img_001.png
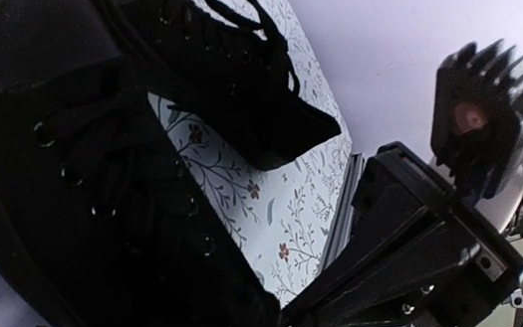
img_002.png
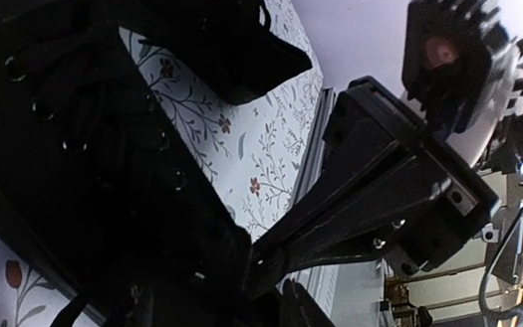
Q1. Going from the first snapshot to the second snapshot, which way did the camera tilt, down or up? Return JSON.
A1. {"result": "down"}

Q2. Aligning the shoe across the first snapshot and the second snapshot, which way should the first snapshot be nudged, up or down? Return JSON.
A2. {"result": "up"}

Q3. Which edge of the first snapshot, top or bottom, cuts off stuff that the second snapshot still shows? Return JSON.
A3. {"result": "bottom"}

